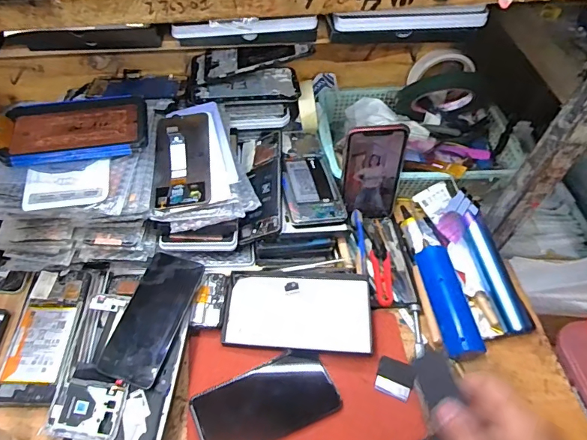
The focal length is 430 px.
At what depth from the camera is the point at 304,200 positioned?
1.875 ft

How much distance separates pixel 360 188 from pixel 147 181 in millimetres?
284

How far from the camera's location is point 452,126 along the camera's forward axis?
69.2 centimetres

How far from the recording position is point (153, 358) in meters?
0.453

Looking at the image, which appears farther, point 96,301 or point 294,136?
point 294,136

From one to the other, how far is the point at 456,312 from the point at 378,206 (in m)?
0.178

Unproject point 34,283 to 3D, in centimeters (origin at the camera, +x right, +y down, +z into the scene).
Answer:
(-33.2, 8.2, 50.8)

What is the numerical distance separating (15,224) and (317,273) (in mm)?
382

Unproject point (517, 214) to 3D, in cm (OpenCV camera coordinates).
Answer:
(26.9, -0.7, 56.4)

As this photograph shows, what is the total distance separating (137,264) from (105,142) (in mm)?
166

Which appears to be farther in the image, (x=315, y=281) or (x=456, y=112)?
(x=456, y=112)

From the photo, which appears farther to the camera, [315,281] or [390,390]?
[315,281]

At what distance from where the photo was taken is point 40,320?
475mm

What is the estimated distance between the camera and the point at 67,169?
1.547ft

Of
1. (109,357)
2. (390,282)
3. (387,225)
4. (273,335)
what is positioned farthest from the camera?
(387,225)

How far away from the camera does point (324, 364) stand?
497 mm

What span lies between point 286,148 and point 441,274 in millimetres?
263

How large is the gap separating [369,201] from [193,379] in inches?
13.07

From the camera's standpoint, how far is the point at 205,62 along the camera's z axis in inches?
23.55

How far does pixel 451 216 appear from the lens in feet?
1.976

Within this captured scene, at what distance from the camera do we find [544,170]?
19.90 inches

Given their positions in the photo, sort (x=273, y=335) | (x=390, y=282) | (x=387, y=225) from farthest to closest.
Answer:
(x=387, y=225) > (x=390, y=282) > (x=273, y=335)

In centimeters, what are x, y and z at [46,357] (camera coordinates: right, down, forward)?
(-28.2, 15.7, 45.2)
